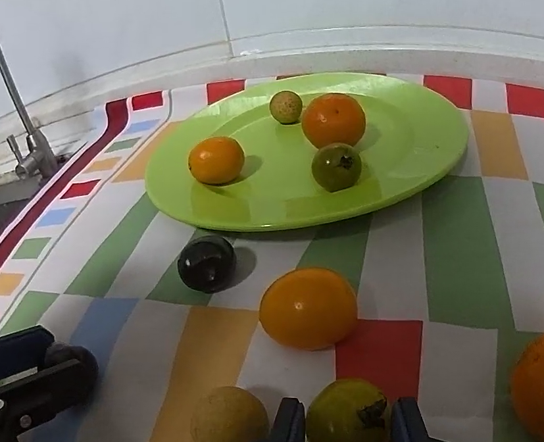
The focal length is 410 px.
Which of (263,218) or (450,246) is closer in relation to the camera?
(450,246)

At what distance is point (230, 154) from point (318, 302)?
13.4 centimetres

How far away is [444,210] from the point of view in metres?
0.205

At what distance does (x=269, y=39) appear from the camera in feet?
1.216

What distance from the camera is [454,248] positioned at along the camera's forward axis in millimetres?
182

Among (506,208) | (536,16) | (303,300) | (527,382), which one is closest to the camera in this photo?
(527,382)

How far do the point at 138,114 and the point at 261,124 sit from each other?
183 millimetres

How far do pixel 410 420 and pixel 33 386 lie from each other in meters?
0.136

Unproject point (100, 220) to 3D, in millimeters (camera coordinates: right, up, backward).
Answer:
(-127, 5, -282)

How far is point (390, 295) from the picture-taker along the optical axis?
0.551ft

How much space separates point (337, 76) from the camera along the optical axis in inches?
13.51

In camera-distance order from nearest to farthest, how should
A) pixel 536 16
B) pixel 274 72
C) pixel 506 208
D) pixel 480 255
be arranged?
pixel 480 255
pixel 506 208
pixel 536 16
pixel 274 72

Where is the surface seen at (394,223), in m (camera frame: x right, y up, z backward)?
(0.063, -0.001, -0.204)

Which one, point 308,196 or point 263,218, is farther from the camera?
point 308,196

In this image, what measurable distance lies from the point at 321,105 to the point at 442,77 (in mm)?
152

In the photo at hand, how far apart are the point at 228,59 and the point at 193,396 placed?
13.07 inches

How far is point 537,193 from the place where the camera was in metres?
0.204

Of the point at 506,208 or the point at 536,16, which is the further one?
the point at 536,16

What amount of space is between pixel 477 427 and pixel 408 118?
8.63 inches

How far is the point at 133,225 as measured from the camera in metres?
0.262

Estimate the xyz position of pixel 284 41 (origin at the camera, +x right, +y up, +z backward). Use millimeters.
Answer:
(5, 176, -367)

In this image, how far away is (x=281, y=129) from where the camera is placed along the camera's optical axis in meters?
0.311

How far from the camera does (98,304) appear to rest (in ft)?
0.687
